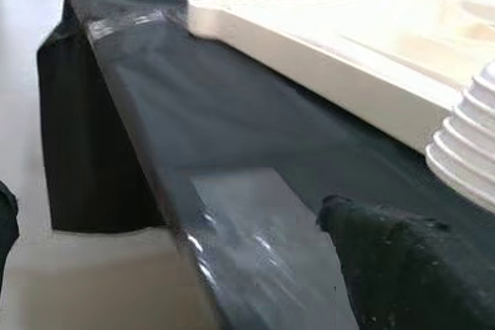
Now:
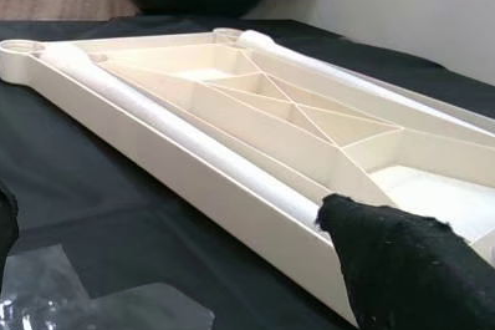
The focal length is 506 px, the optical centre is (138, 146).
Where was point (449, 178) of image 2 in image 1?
out of view
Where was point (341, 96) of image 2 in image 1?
out of view
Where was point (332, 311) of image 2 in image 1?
out of view
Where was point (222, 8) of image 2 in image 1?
out of view
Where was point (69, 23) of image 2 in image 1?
out of view
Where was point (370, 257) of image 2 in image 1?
on the gripper
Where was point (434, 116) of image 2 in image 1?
out of view
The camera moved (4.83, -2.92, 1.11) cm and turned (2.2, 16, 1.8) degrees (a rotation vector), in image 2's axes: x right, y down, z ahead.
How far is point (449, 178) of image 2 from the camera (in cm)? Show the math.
Same point in image 1: out of view, so can't triangulate
Estimated depth ≈ 42.3 cm
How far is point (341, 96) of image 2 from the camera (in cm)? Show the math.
Same point in image 1: out of view, so can't triangulate
Estimated depth ≈ 53.2 cm
